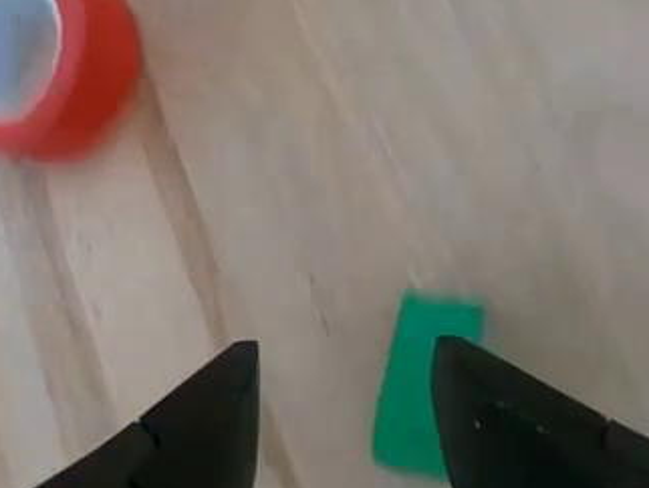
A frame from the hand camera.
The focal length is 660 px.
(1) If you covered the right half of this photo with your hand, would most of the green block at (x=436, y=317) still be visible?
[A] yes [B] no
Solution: B
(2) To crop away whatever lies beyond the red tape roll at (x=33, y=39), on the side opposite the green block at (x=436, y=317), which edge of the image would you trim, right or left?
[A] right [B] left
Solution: B
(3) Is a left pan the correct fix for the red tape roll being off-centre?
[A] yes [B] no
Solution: A
